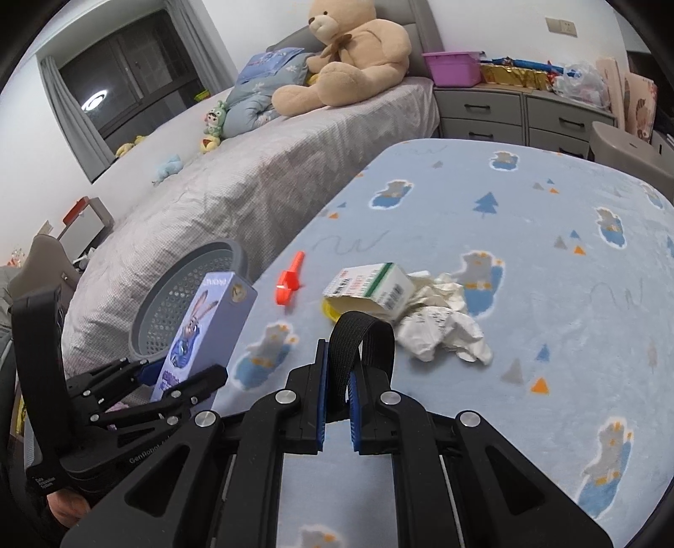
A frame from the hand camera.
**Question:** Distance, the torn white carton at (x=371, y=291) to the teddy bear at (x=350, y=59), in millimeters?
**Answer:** 1358 millimeters

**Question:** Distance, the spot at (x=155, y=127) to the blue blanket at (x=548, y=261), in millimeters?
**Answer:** 3038 millimeters

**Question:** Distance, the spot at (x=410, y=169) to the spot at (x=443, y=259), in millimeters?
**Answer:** 240 millimeters

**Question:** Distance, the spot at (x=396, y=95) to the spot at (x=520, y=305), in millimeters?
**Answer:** 1017 millimeters

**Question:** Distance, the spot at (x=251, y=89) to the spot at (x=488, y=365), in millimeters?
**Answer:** 1760 millimeters

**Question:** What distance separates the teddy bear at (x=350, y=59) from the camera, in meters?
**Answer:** 0.944 meters

